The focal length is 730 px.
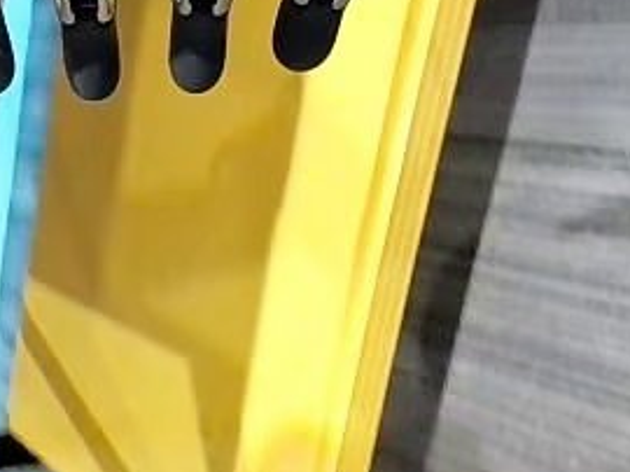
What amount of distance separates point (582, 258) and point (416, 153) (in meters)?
0.201

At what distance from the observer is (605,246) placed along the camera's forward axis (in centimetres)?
59.2

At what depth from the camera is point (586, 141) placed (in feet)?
1.961

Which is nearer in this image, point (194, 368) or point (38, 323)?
point (194, 368)

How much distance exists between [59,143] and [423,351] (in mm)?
403

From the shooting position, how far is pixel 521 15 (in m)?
0.626

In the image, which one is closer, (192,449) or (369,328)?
(369,328)

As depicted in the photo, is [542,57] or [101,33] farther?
[542,57]

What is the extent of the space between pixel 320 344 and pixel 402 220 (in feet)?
0.312

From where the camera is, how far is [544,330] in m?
0.615

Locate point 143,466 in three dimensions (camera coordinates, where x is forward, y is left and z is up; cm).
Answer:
(61.0, 14.3, -19.3)

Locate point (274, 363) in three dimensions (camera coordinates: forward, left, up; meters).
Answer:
(0.514, 0.029, -0.087)

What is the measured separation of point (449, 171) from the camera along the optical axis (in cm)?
66.2

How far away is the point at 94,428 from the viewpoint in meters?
0.658

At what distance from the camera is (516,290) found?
2.061 ft

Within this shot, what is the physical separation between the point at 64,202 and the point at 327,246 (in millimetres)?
346

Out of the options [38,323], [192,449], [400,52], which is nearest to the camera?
[400,52]

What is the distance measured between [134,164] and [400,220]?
0.876ft

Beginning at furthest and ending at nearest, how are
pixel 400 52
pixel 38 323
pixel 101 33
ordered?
pixel 38 323, pixel 400 52, pixel 101 33

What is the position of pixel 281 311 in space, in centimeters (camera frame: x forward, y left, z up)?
(51.0, 2.4, -5.2)

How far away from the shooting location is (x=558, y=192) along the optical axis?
0.610m

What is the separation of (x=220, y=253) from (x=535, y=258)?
0.804 ft

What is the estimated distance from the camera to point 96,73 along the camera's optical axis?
17.8 centimetres
